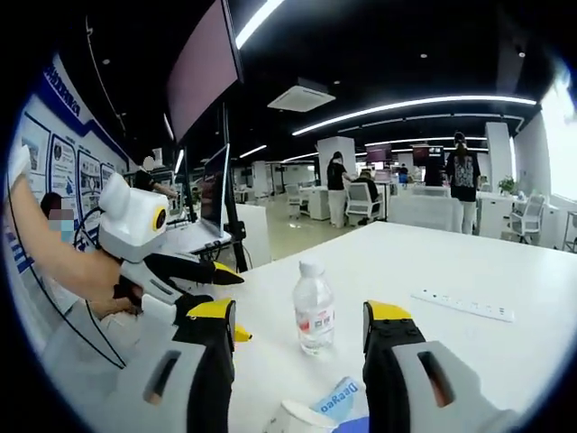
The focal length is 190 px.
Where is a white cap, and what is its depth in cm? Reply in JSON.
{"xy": [309, 266], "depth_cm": 23.5}
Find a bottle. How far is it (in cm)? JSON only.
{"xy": [313, 298], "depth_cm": 23.6}
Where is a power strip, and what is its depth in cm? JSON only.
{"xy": [427, 295], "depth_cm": 35.4}
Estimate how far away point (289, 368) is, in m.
0.24
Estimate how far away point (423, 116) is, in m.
3.56
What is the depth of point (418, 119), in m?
3.83
